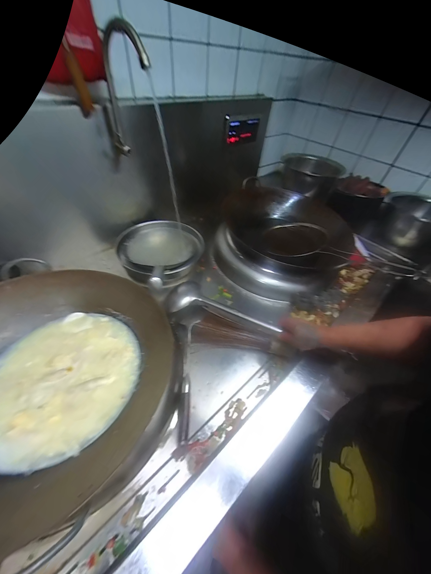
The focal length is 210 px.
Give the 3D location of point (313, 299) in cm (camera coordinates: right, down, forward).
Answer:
(32.2, 4.1, 68.7)

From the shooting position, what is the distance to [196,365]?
55.9 centimetres

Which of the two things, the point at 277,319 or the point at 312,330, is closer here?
the point at 312,330

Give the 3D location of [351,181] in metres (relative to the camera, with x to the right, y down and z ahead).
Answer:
(0.526, -0.409, 0.809)

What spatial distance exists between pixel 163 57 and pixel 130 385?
89.6 centimetres

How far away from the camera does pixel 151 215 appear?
35.88 inches

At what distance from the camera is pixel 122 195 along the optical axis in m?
0.84

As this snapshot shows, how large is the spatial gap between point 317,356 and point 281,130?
0.92 m

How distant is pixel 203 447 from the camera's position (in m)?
0.45

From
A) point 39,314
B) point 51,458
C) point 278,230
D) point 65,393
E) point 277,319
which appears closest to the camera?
point 51,458

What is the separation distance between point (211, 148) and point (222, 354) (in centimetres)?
82.1

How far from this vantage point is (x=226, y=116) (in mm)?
718

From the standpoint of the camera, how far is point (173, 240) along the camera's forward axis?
2.343 feet

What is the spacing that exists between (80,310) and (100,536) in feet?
1.47

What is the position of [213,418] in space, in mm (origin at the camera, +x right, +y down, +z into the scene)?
(-5, 306, 485)

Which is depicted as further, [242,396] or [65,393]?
[242,396]

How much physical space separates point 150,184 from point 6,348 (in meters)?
0.67

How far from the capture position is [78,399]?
42.5 cm

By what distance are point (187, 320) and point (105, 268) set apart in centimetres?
38.4

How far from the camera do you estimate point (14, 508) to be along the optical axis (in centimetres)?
29.3

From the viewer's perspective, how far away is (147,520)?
369mm

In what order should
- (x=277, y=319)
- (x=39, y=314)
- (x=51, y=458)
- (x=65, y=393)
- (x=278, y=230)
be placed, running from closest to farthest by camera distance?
(x=51, y=458) < (x=65, y=393) < (x=39, y=314) < (x=277, y=319) < (x=278, y=230)
